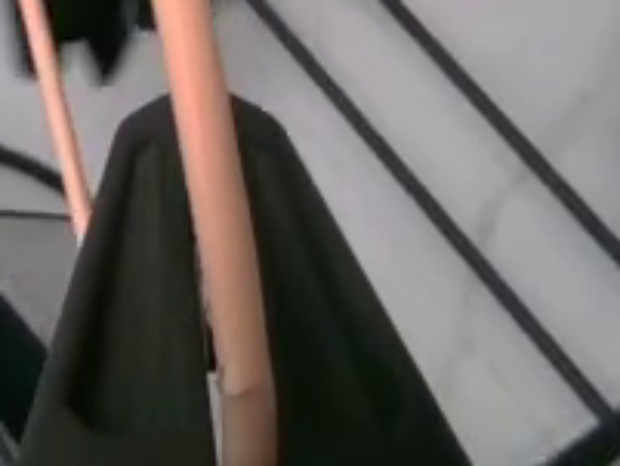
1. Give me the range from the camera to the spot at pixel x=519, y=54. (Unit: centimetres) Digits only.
132
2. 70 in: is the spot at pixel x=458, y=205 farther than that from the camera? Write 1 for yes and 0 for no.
0
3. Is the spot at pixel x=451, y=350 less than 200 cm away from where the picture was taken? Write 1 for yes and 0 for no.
1
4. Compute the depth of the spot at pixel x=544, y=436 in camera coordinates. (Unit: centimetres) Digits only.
118
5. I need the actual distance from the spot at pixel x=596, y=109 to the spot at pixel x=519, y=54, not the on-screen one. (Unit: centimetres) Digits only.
11
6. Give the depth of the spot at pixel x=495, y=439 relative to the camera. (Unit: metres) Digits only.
1.17
